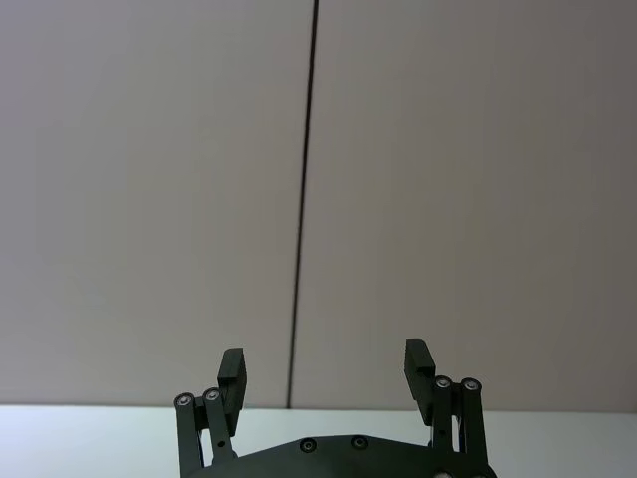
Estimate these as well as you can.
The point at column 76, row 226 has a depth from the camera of 34 cm.
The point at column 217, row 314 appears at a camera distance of 38 cm.
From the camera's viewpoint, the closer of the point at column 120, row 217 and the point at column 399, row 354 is the point at column 120, row 217.
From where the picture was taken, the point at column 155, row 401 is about 40 cm away.
